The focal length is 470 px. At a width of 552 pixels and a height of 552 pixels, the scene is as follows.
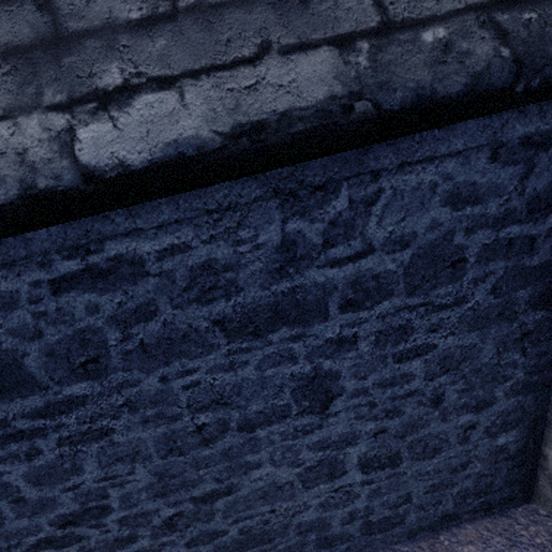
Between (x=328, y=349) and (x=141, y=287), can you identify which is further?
(x=328, y=349)

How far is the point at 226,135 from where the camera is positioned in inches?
71.8

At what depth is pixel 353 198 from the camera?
226 centimetres

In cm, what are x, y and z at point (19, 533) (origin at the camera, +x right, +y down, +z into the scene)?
(-145, 145, 230)

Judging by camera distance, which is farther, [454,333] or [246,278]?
[454,333]

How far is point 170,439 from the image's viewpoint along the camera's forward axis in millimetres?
2392

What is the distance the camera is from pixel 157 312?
215cm

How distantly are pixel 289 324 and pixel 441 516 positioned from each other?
201cm

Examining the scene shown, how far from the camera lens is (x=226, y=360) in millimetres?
2335

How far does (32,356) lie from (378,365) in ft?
5.88

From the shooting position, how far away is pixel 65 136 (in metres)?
1.78

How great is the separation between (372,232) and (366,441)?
4.21 feet

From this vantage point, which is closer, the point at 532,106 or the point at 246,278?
the point at 246,278

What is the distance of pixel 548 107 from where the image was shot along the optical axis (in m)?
2.45

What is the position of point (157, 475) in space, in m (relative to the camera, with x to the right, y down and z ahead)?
(-0.67, 1.12, 2.44)

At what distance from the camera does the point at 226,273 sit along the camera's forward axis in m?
2.19

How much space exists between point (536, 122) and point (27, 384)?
265 cm

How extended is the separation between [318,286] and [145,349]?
0.90 m

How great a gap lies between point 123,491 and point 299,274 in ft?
5.07

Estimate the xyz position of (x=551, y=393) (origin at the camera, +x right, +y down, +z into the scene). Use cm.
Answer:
(170, 76, 308)

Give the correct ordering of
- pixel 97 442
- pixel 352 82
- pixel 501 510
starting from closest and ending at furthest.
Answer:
1. pixel 352 82
2. pixel 97 442
3. pixel 501 510

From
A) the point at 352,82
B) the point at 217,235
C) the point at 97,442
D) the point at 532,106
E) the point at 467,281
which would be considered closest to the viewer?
the point at 352,82

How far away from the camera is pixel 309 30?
212 centimetres
